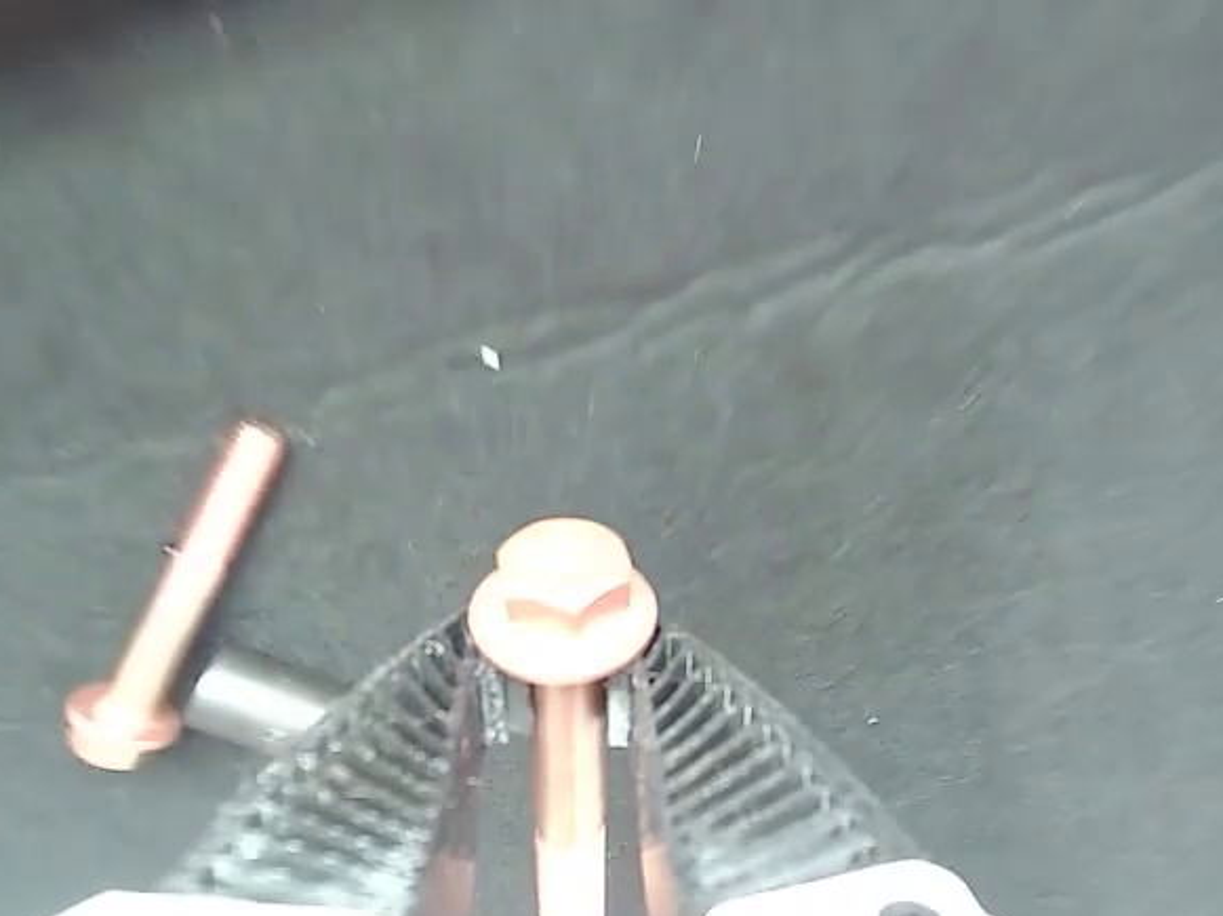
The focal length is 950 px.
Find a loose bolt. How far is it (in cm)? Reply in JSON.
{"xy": [173, 601], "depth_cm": 18.5}
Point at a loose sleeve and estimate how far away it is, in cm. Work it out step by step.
Position in the image: (264, 691)
Opposite edges: (249, 748), (277, 662)
Size in pixels = sqrt((277 - 249)^2 + (748 - 662)^2) = 90 px
Actual size ≈ 1.8 cm
Depth = focal length * actual size / size in pixels = 950 * 1.8 / 90 = 19.0 cm
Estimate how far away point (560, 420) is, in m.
0.198
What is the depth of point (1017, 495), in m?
0.216
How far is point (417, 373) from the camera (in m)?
0.190
